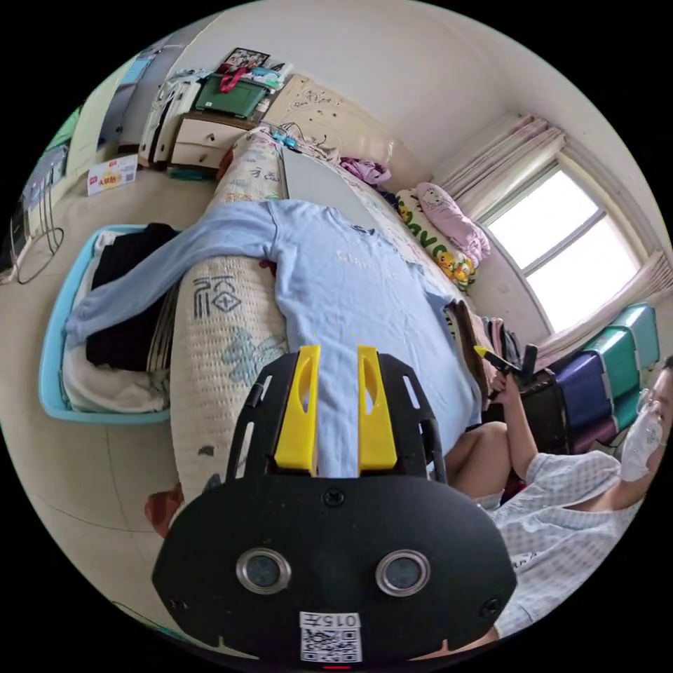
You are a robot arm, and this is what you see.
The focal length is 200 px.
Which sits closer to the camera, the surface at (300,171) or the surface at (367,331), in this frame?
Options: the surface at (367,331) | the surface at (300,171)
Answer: the surface at (367,331)
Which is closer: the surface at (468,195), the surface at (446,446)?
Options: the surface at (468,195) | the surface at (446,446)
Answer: the surface at (446,446)
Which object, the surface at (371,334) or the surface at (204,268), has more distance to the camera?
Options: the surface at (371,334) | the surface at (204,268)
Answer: the surface at (371,334)
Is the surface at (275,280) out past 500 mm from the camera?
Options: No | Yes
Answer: No
